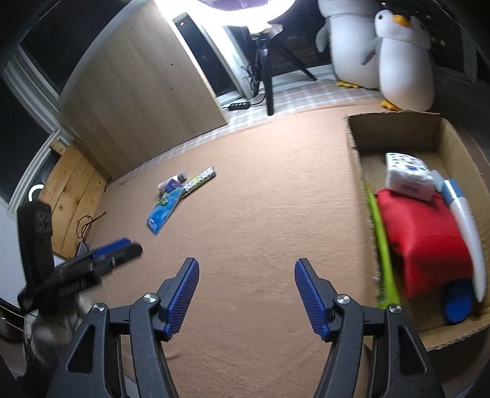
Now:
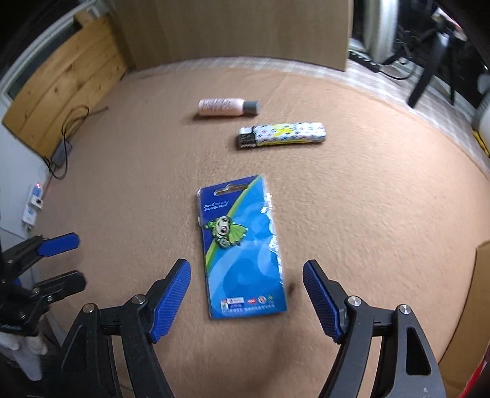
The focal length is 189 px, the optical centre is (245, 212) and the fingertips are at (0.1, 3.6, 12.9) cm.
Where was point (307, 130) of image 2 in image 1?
[205, 173]
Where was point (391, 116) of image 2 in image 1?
[254, 133]
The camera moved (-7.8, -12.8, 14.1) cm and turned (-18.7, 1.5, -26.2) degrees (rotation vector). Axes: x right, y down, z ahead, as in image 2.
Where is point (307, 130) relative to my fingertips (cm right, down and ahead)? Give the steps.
Match in image 1: (205, 173)
Lens distortion: too large to triangulate
Depth ≈ 16.2 cm
Right of the camera ≈ 5.9 cm
Down from the camera ≈ -7.8 cm
From the fingertips = (right, down, depth) - fingertips = (5.9, -7.8, 16.2) - (0.1, 3.6, 12.9) = (5.8, -11.4, 3.3) cm
Would closing now pinch that exact spot? no
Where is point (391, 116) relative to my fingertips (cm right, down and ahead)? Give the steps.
Match in image 1: (254, 133)
Lens distortion: too large to triangulate
Depth ≈ 16.1 cm
Right of the camera ≈ 18.4 cm
Down from the camera ≈ -12.0 cm
From the fingertips = (right, down, depth) - fingertips = (18.4, -12.0, 16.1) - (0.1, 3.6, 12.9) = (18.3, -15.6, 3.2) cm
Would closing now pinch that exact spot? no
